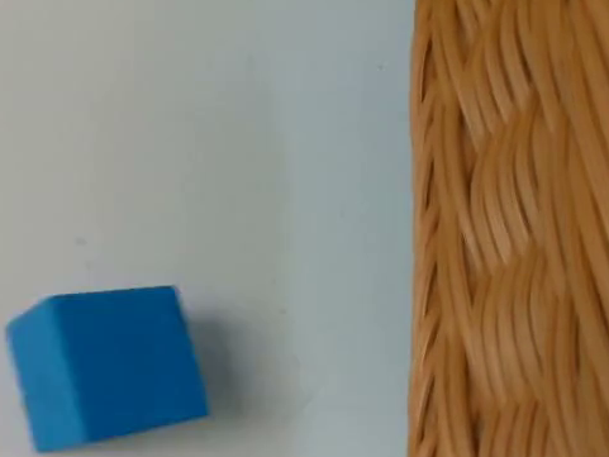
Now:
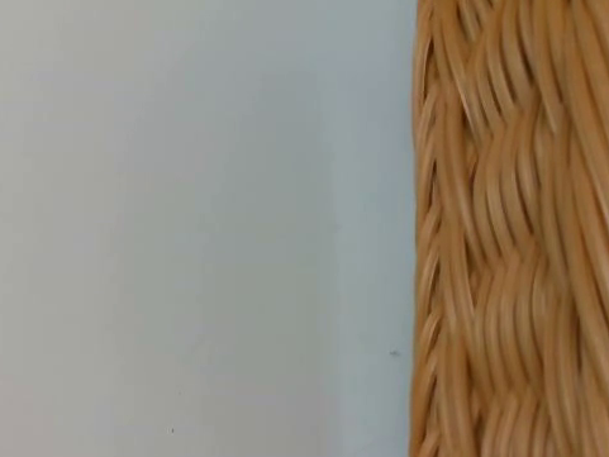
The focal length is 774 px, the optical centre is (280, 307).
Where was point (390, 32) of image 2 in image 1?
out of view
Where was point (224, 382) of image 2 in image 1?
out of view
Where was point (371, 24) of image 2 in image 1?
out of view
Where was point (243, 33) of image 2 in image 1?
out of view
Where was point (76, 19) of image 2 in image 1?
out of view
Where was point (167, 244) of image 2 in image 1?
out of view
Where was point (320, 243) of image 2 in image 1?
out of view
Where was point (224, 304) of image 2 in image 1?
out of view
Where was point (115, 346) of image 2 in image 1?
out of view
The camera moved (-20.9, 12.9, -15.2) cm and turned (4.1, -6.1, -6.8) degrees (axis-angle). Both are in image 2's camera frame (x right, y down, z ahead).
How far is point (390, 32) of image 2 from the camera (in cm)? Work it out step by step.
Match in image 1: out of view, so can't triangulate
Depth ≈ 44.1 cm
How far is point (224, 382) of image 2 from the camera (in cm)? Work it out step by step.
Match in image 1: out of view, so can't triangulate
Depth ≈ 33.0 cm
